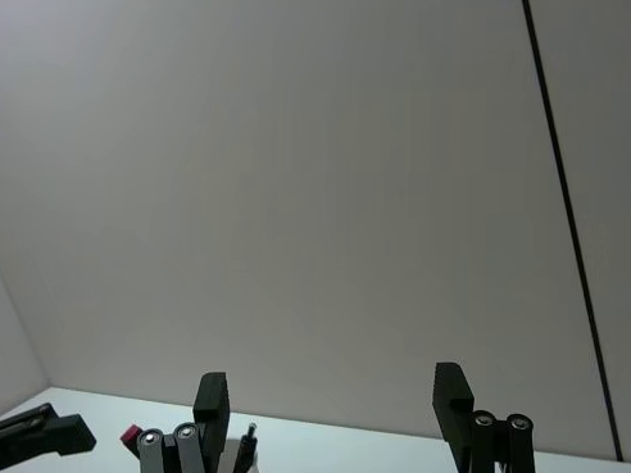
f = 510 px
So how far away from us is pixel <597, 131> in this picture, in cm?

32.4 cm

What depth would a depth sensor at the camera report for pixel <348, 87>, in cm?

41.3 cm

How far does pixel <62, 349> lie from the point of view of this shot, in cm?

89.2 cm

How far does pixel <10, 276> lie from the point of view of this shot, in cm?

89.6 cm

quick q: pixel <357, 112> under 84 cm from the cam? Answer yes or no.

yes

